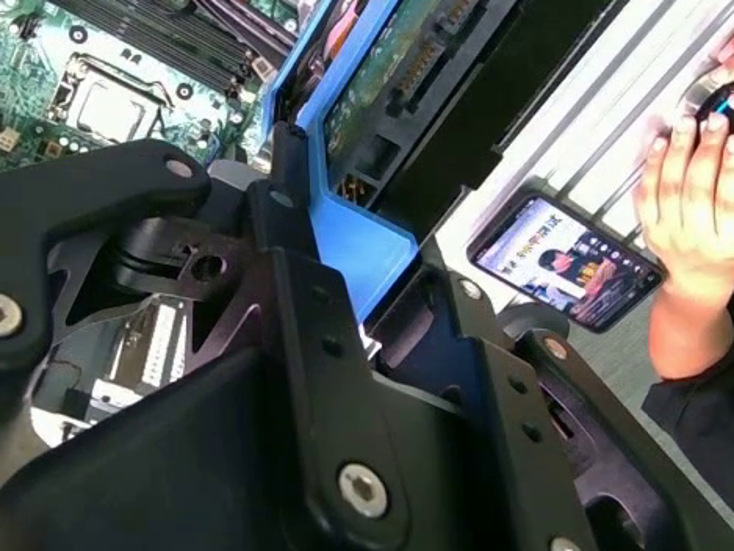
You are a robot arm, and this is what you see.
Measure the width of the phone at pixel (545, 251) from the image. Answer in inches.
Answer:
About 3.1 inches
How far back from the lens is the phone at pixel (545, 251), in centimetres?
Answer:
About 49.5 centimetres
